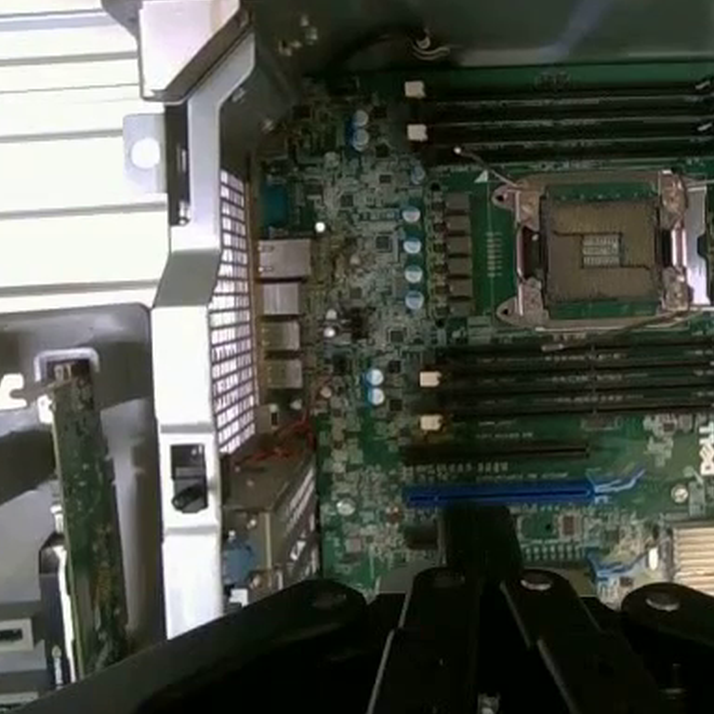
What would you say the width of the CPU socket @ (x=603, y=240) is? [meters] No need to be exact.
About 0.09 m.
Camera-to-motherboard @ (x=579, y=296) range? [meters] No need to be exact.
About 0.36 m.
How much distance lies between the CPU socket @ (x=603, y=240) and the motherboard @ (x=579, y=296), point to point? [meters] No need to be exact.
About 0.03 m.
